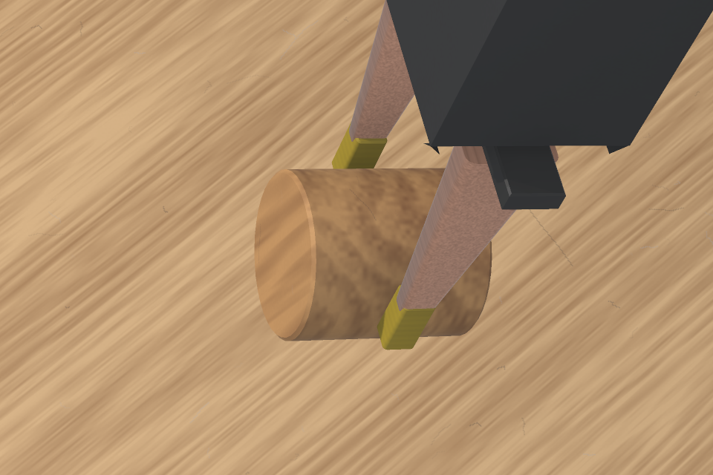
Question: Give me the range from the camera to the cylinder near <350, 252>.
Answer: 67.9cm

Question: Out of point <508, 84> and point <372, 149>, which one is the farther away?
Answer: point <372, 149>

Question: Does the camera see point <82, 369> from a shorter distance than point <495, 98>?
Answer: no

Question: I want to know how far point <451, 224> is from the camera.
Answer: 64.1cm

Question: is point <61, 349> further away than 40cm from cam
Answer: yes

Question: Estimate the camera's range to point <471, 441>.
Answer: 87.4cm

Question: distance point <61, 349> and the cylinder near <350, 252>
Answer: 23.0cm

